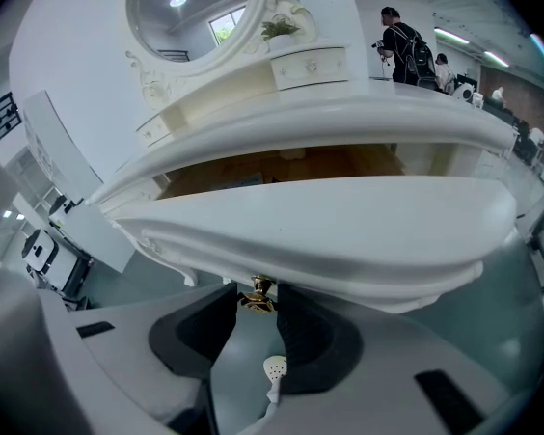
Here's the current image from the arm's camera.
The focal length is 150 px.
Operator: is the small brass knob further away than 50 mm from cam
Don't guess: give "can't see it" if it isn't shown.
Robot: yes
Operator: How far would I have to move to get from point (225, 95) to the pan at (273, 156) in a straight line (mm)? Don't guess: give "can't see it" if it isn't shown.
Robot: can't see it
